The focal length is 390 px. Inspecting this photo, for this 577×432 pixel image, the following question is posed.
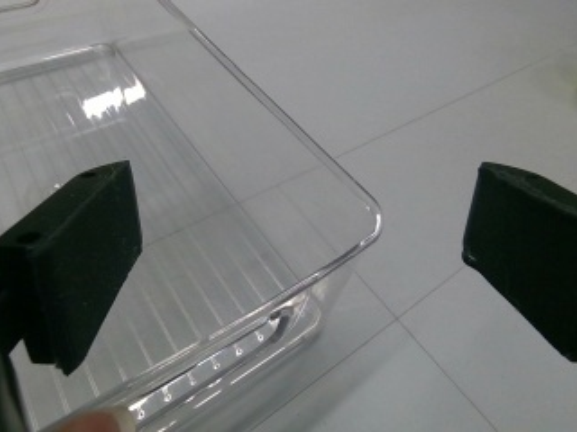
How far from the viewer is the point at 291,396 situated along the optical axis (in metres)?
0.151

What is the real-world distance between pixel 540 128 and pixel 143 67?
27.6 centimetres

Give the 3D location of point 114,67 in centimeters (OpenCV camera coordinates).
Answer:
(-11.6, -9.9, 25.7)

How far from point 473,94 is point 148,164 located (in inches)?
9.25

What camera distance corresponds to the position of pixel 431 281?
18.9cm

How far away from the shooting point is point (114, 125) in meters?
0.223

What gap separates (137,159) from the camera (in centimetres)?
21.0

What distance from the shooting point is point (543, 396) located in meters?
0.163

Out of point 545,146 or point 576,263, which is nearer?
point 576,263

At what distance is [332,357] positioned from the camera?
0.162 meters

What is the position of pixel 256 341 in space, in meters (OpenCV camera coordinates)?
(-0.013, 0.052, 0.162)

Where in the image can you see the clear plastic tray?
[283,207]

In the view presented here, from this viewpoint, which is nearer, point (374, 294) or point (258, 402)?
point (258, 402)

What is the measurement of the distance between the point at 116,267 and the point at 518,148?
26.1 cm

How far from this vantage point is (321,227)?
0.199 m

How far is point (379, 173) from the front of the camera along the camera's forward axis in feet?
0.748

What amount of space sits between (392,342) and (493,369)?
1.73 inches

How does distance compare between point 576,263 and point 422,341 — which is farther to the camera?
point 422,341
